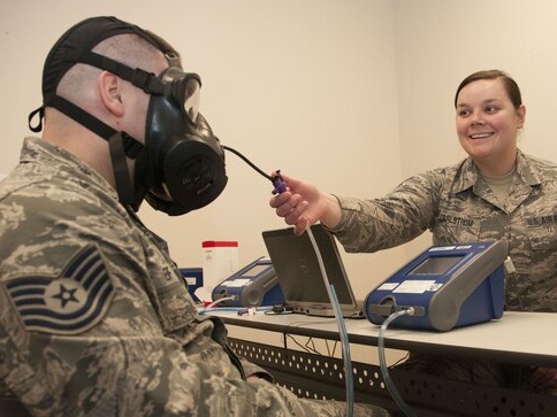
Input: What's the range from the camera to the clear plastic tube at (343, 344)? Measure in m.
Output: 1.39 m
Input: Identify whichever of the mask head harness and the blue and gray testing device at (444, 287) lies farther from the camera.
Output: the blue and gray testing device
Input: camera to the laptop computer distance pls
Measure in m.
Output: 1.77 m
